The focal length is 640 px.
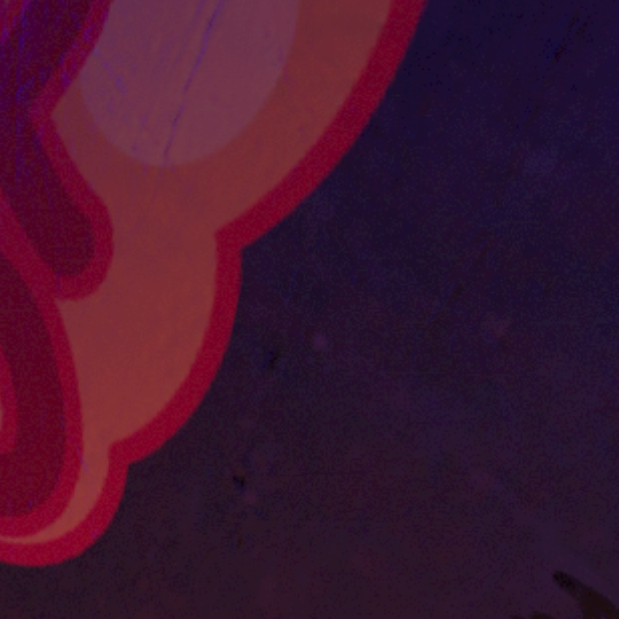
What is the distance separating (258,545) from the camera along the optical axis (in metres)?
2.02

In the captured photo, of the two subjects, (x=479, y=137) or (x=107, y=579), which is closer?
(x=479, y=137)

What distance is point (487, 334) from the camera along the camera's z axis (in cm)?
176

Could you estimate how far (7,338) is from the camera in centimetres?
254

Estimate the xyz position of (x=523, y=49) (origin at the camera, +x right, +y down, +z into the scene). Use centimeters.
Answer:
(53, -63, 177)

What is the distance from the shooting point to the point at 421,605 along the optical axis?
5.84ft

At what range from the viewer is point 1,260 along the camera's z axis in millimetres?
2565

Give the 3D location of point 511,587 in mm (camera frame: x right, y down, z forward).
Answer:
(553, 765, 1680)

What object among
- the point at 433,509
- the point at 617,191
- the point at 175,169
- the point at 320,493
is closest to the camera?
the point at 617,191

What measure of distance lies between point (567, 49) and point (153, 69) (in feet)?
4.18

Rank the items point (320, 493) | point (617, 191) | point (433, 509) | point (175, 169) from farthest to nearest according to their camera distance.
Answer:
point (175, 169), point (320, 493), point (433, 509), point (617, 191)

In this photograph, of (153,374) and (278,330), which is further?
(153,374)

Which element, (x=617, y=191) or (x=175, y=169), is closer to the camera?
(x=617, y=191)

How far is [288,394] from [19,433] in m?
1.24

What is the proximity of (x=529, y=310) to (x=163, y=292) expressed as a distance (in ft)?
3.88

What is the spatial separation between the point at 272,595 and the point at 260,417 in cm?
59

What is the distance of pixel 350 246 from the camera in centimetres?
194

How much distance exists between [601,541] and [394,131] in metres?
1.23

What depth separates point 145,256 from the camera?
226 cm

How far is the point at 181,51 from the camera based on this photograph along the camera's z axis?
222 cm

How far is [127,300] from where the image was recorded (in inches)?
90.0

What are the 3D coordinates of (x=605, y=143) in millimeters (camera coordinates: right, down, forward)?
(709, -381, 1669)

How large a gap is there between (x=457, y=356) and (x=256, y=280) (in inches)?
26.6
